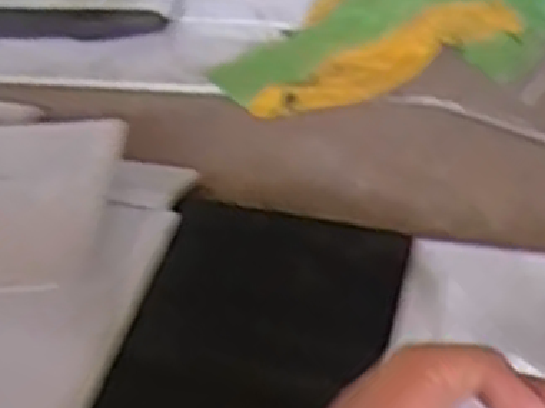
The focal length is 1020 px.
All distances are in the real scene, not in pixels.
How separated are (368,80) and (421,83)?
6.0cm

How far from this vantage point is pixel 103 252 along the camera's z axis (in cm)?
90.9

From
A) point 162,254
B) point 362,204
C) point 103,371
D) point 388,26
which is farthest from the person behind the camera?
point 388,26

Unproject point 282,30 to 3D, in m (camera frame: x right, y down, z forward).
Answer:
(0.012, -0.203, 1.197)

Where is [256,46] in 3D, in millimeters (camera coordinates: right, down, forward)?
(-18, -182, 1185)

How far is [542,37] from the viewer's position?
116.4 centimetres

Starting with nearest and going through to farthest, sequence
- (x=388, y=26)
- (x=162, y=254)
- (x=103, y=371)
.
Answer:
(x=103, y=371), (x=162, y=254), (x=388, y=26)

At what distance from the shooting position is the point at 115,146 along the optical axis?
99.1 cm

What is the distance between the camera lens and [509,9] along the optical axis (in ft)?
3.88

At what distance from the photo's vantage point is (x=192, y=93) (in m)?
1.19

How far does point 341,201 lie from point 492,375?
0.65 metres

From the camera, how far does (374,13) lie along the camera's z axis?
3.850 ft

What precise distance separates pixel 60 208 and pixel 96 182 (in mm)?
43

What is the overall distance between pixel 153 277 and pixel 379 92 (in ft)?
1.25

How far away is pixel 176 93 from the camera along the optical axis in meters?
1.20

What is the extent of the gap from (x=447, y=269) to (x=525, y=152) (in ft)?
0.83

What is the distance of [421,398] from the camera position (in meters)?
0.39

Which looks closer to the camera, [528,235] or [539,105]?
[528,235]

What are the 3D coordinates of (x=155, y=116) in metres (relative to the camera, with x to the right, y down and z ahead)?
(-0.131, -0.097, 1.138)

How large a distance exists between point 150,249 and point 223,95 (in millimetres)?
296

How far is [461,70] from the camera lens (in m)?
1.16

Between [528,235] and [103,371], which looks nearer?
[103,371]

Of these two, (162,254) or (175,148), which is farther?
(175,148)
